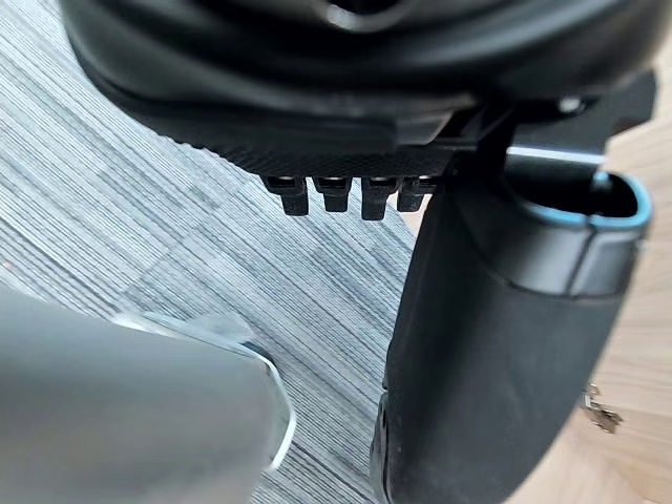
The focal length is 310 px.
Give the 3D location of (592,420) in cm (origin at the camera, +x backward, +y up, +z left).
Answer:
(-47.3, -23.3, -36.7)

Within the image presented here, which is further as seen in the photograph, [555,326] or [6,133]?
[6,133]

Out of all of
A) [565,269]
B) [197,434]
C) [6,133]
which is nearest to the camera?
[565,269]

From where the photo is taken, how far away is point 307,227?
1.733 feet

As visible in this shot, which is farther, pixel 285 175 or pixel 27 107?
pixel 27 107

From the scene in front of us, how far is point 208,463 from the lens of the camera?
122mm

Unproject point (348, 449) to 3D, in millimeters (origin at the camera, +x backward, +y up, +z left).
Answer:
(-488, -285, 3)

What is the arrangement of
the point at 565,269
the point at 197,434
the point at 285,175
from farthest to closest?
the point at 197,434 → the point at 285,175 → the point at 565,269

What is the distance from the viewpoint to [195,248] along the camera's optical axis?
0.47 m

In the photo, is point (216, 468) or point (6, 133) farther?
point (6, 133)

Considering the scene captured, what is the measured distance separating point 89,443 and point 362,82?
103 millimetres

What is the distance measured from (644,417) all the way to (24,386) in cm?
58.1

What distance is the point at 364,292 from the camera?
0.54 metres

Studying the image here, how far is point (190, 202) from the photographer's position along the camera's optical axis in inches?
18.63

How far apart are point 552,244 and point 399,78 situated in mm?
29

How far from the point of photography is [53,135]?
16.70 inches

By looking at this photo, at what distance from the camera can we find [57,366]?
7.8cm

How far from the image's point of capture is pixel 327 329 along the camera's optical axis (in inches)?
20.04

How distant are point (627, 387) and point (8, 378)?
0.55m

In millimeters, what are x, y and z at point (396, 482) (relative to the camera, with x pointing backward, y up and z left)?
(-67, -46, -10)

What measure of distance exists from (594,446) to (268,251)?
2.031ft

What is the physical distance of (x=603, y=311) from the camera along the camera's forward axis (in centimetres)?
4.4

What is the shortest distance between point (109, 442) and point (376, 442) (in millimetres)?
71
